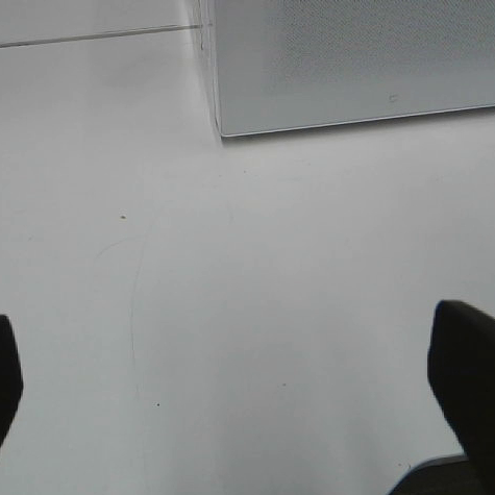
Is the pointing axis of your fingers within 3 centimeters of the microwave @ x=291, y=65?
No.
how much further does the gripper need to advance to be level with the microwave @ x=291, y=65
36.9 centimeters.
